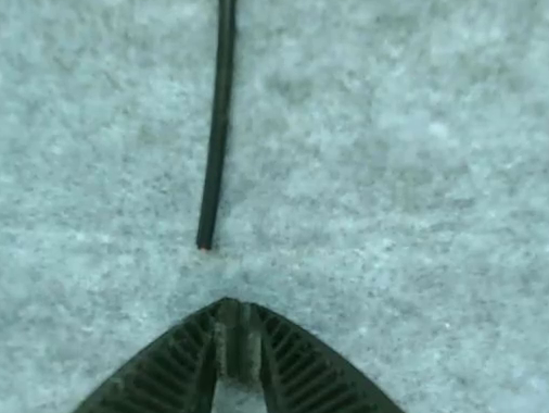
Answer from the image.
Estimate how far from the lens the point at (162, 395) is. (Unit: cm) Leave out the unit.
9.4
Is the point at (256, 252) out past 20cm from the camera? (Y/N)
N
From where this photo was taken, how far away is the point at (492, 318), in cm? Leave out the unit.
13.4
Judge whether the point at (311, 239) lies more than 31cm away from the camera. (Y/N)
N
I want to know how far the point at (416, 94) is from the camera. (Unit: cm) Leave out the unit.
13.2
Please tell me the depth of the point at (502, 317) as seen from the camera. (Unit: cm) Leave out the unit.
13.4
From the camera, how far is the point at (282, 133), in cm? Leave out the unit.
13.6
